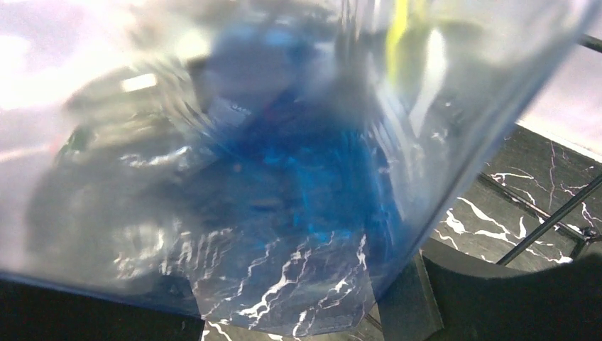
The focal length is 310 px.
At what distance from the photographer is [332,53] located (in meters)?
0.163

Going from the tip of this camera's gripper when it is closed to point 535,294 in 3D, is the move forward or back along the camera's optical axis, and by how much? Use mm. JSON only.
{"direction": "back", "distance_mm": 104}

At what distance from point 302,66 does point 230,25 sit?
40 mm

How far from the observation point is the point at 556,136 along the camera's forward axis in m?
0.338

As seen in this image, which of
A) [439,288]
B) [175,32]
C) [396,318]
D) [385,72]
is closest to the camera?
[439,288]

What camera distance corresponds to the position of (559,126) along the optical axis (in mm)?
336

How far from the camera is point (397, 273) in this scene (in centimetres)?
10.0

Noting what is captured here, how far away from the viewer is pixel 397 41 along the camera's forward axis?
0.174 meters

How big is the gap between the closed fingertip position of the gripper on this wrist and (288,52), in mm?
80

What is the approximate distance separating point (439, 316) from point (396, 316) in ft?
0.111

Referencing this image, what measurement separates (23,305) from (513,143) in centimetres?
41.3

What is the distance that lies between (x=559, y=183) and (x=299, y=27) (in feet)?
1.089

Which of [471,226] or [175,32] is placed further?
[471,226]

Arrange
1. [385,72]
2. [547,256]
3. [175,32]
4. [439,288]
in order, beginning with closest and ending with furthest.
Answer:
[439,288] → [175,32] → [385,72] → [547,256]

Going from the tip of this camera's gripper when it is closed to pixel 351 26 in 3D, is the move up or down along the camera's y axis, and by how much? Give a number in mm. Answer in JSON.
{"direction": "up", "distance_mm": 96}

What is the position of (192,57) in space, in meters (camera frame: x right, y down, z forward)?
(-0.053, -0.057, 0.149)

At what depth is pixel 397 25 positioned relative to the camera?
17.1cm

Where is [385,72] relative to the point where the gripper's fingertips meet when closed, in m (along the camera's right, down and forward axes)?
(0.056, -0.075, 0.024)

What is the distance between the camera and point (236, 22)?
0.499ft

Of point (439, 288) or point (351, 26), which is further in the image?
point (351, 26)

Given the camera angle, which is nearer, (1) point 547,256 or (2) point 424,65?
(2) point 424,65

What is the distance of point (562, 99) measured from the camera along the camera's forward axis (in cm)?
32.8

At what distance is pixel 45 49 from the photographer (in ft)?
0.451

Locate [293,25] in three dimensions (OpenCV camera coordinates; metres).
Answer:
(-0.004, -0.076, 0.156)

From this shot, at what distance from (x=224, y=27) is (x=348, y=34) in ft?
0.210

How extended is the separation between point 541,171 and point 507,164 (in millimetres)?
33

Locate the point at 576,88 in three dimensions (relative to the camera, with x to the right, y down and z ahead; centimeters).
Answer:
(28.3, -8.7, 31.3)
